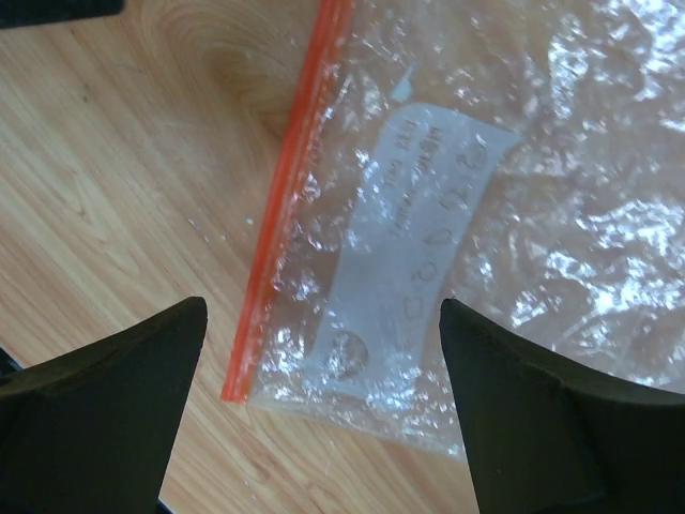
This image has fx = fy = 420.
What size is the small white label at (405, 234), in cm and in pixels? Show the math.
True size ≈ 14.2 cm
Edges: (337, 391), (459, 114)
Apparent size = √((459 - 337)² + (391 - 114)²) = 303 px
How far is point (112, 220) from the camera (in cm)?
18.4
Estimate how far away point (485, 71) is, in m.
0.17
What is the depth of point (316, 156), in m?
0.18
